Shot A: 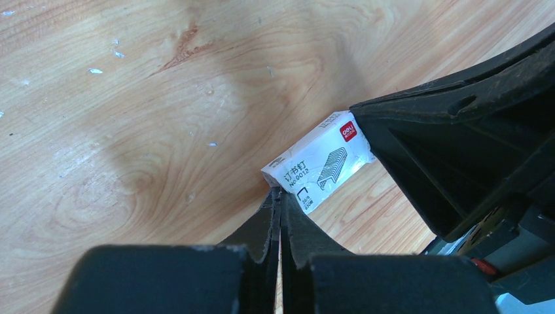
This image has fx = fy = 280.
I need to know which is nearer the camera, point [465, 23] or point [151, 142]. Point [151, 142].
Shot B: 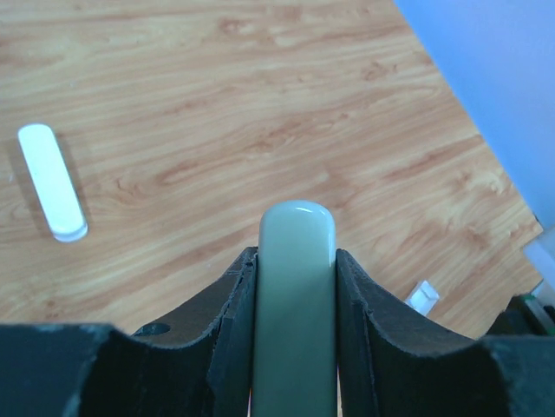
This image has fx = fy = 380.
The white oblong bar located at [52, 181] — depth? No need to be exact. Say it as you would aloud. Three hundred forty-three millimetres.
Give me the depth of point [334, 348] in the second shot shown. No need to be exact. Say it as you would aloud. One hundred sixteen millimetres.
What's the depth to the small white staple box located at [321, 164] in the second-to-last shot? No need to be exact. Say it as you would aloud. One hundred forty-one millimetres.
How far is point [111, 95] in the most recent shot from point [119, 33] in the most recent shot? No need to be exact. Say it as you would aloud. Ninety-four millimetres.
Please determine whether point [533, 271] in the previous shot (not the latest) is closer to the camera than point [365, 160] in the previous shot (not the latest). Yep.
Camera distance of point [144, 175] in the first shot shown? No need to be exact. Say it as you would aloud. One hundred twenty-four millimetres.
